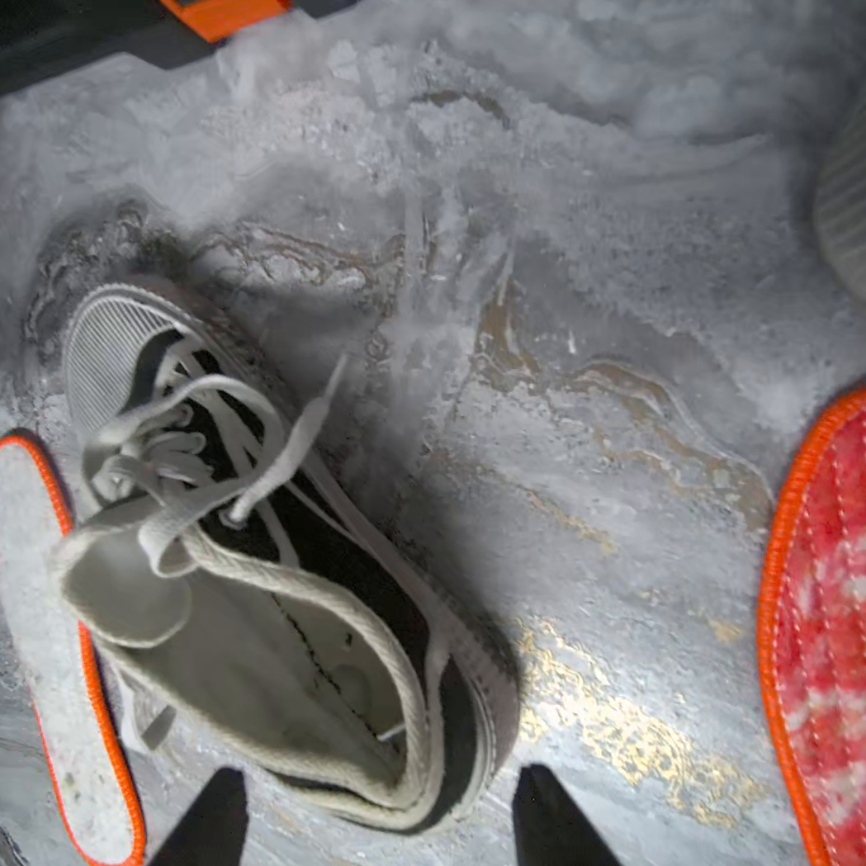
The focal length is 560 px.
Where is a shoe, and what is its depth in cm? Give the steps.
Pixel: (384, 734)
Edge pixels: (97, 289), (393, 830)
Span in pixels = sqrt((393 - 97)^2 + (830 - 289)^2) = 617 px
Physical span: about 21.9 cm
Distance from the camera = focal length * physical span / span in pixels = 560 * 21.9 / 617 = 19.9 cm
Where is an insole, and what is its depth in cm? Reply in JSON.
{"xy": [26, 503], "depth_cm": 31.3}
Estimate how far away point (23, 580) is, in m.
0.32
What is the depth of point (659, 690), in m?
0.20
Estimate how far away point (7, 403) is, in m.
0.31
